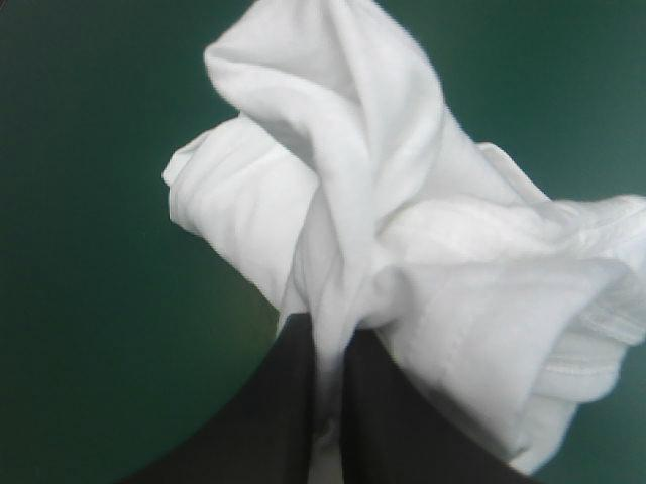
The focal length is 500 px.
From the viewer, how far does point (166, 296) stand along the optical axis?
1.026 feet

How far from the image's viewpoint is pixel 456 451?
6.7 centimetres

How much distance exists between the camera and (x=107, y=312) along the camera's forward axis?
1.069ft

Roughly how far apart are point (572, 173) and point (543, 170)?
0.013 m

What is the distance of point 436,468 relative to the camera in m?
0.062

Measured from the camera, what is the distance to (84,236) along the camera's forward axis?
34.9cm

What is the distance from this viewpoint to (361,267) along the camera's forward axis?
0.115 meters

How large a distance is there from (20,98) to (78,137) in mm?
86

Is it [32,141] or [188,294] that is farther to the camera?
[32,141]

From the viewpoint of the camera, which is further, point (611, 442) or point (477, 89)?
point (477, 89)

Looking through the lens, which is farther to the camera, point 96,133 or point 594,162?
point 96,133

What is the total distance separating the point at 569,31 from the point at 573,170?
79 mm

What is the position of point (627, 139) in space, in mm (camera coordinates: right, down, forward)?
(148, -38, 245)

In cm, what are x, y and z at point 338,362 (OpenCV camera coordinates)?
(0.4, 3.0, 10.5)

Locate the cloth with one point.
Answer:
(404, 253)

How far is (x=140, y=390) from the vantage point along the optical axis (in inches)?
11.99

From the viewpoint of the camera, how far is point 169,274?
0.316 metres

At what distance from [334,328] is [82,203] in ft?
0.995
